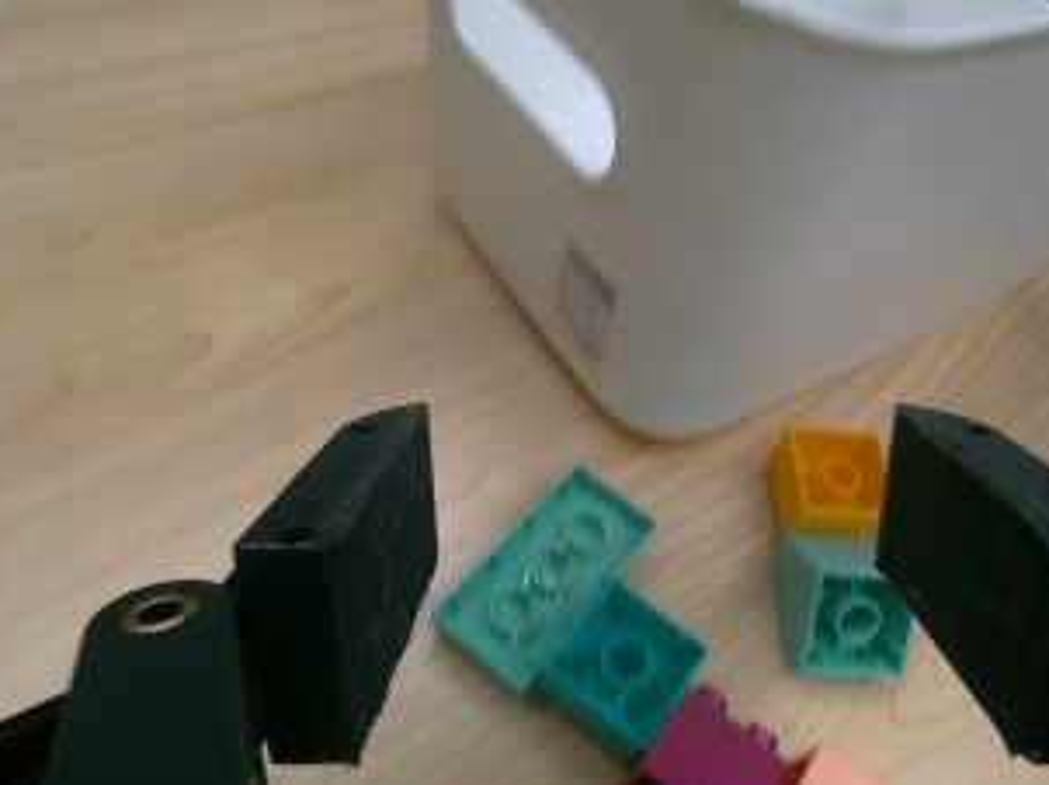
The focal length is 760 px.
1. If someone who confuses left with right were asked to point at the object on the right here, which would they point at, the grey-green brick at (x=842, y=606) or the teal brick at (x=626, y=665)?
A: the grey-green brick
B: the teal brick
B
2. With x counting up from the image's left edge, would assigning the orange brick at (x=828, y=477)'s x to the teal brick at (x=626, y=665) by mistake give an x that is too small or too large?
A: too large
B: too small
A
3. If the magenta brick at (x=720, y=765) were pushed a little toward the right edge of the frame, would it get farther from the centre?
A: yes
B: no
A
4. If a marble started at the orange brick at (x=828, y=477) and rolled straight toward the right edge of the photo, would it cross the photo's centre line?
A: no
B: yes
A
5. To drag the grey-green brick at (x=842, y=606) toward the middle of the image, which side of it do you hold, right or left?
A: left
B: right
A
